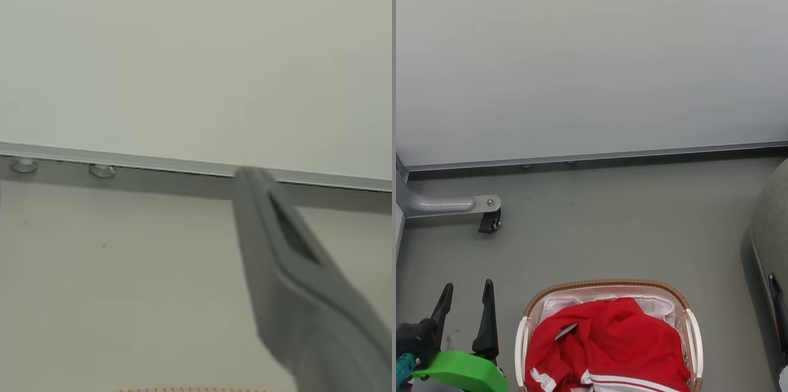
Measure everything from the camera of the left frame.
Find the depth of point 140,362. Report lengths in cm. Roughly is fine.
62
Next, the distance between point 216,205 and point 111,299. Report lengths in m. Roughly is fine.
0.23
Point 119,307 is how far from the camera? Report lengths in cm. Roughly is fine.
66
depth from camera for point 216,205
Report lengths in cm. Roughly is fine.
84
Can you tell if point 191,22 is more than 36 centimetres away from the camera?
Yes.
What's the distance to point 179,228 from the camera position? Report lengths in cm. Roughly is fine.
79
